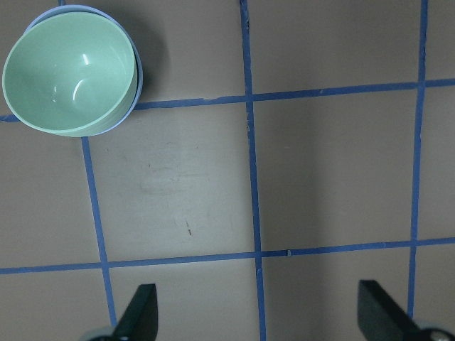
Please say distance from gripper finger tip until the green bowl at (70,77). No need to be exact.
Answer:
About 16 inches.
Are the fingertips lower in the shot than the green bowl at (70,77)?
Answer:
Yes.
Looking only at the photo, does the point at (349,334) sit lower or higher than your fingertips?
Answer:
Lower.
